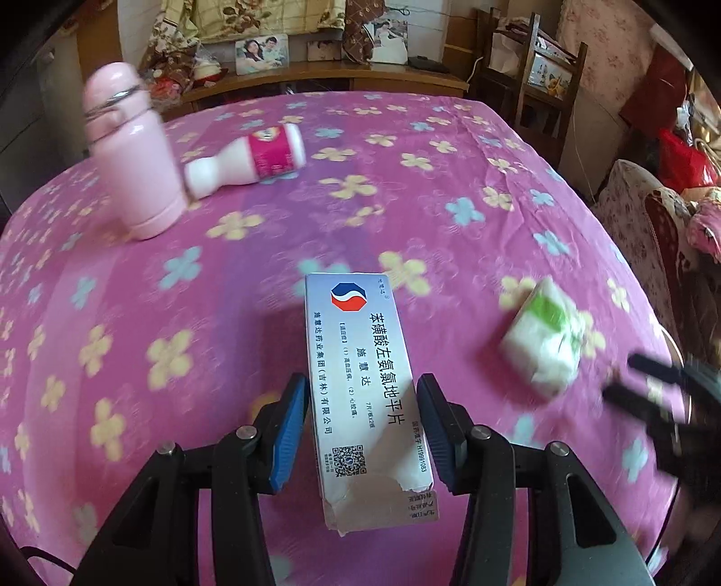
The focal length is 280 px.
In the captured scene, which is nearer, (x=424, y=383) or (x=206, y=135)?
(x=424, y=383)

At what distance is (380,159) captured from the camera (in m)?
0.27

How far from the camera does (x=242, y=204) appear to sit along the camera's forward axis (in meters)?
0.22

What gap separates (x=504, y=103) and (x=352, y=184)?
4.024 ft

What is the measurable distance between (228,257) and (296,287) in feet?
0.20

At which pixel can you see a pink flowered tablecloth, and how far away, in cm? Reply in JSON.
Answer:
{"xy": [451, 217], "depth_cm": 21.8}

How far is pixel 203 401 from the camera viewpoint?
5.06 inches

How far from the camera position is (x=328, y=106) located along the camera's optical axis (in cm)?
37.4

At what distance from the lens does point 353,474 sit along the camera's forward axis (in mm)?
86

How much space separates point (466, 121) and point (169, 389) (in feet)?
1.79

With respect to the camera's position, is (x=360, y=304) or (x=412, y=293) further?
(x=412, y=293)

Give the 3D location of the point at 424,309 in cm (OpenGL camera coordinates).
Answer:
(4.0, 0.1, -16.7)

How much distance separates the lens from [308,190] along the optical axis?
22.8cm

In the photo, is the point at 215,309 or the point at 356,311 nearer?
the point at 356,311

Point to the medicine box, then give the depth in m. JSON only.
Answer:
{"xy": [365, 397], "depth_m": 0.104}

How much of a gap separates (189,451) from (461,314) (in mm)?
160

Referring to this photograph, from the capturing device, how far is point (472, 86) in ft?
3.44

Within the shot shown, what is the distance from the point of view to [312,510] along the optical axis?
0.343 ft

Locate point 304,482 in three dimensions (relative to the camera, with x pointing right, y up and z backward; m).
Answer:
(-0.026, -0.083, -0.112)
